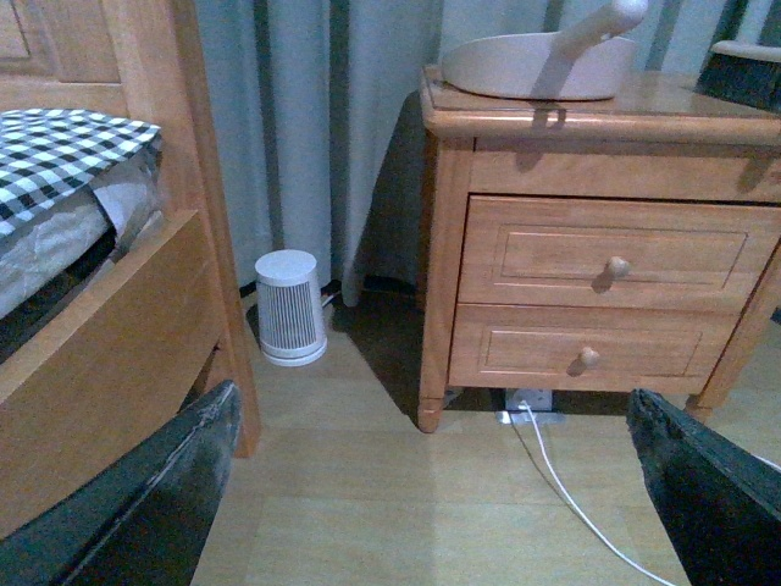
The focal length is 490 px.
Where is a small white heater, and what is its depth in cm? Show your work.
Pixel: (294, 341)
Endpoints: (281, 250), (297, 365)
Size in pixels = √((297 - 281)² + (365 - 250)²) = 116 px
True size ≈ 22.1 cm
Distance = focal length · true size / size in pixels = 490 · 22.1 / 116 = 93.4 cm
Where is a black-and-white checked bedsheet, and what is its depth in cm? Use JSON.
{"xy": [55, 151], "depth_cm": 36.9}
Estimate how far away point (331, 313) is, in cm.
109.4
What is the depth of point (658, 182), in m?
0.556
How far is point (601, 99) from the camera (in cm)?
57.5
